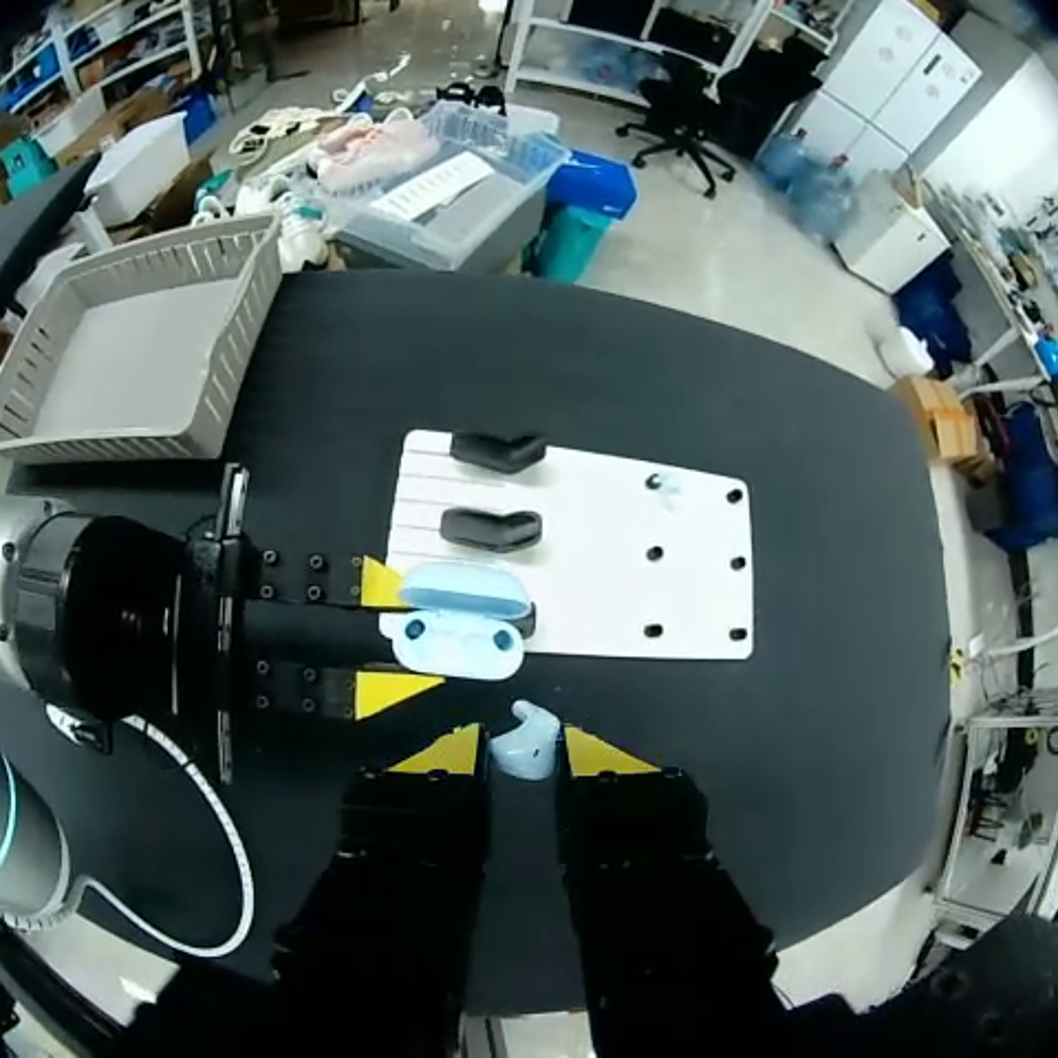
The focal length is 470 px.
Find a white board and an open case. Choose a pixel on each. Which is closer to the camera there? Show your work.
White board: pixel (693, 563), depth ≈ 36.3 cm
Open case: pixel (461, 620), depth ≈ 17.3 cm
Comparison: 17.3 < 36.3
Closer: open case
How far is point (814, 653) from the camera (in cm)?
37.6
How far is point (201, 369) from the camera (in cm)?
25.6
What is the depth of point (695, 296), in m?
1.465
